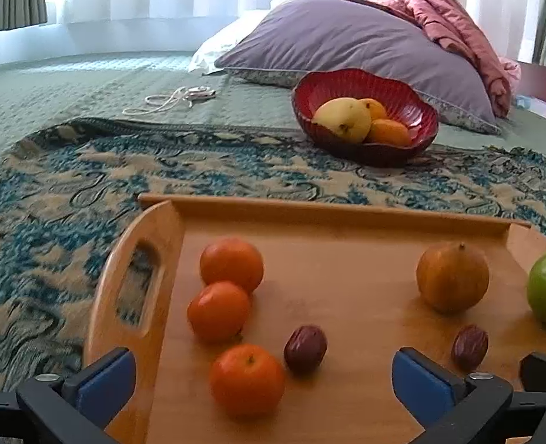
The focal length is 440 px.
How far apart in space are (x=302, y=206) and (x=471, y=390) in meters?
0.287

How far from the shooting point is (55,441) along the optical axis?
6.6 cm

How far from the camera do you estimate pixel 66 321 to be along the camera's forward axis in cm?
24.9

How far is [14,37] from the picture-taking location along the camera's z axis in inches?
57.46

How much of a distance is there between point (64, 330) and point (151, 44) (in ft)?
5.180

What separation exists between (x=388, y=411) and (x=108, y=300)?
15.9 cm

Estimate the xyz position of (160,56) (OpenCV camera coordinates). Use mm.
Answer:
(-396, -590, 1442)

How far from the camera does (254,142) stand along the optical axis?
22.52 inches

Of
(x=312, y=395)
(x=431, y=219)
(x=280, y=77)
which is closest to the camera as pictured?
(x=312, y=395)

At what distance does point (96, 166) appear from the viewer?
472 millimetres

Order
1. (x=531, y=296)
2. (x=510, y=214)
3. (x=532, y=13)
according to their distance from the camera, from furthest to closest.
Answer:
(x=532, y=13) → (x=510, y=214) → (x=531, y=296)

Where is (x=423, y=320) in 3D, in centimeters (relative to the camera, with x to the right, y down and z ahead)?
(10.0, 6.4, 27.5)

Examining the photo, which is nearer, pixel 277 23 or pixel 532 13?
pixel 277 23

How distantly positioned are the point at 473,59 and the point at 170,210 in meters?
0.963

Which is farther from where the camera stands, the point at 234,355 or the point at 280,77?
the point at 280,77

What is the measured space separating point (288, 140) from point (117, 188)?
0.847 feet

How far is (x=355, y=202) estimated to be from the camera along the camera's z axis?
447 millimetres

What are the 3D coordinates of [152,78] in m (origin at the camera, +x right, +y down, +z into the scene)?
(-0.302, -0.365, 1.041)

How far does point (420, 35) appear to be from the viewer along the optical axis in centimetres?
99.4

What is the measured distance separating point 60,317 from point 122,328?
0.067 metres

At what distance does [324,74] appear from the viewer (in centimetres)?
67.2

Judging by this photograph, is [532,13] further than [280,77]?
Yes

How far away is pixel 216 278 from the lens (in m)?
0.263
